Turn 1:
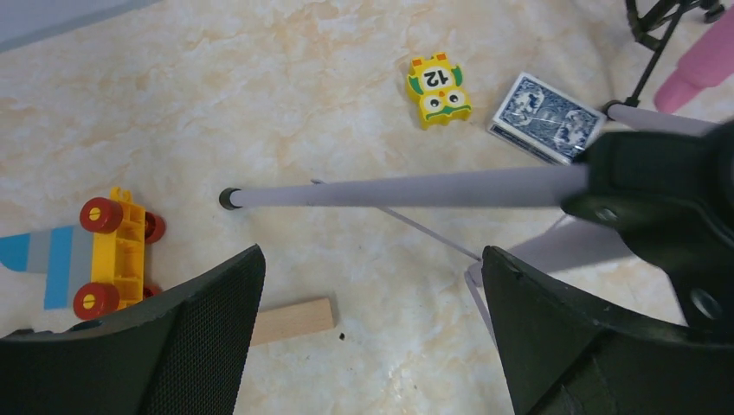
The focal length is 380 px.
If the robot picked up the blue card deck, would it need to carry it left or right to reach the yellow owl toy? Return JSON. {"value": "left"}
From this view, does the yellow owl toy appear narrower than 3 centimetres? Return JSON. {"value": false}
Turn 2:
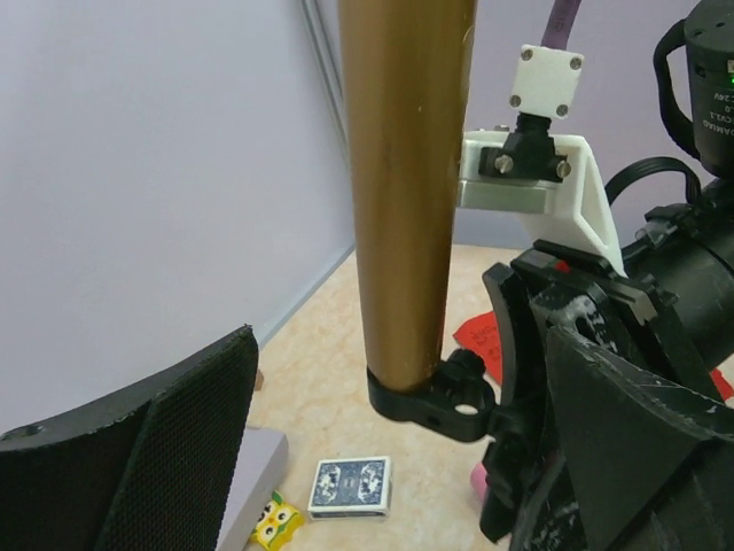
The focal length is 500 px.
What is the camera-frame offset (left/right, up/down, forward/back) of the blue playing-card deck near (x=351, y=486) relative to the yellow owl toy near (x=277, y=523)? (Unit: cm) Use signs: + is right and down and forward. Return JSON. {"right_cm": 8.0, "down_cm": -3.4, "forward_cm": 1.7}
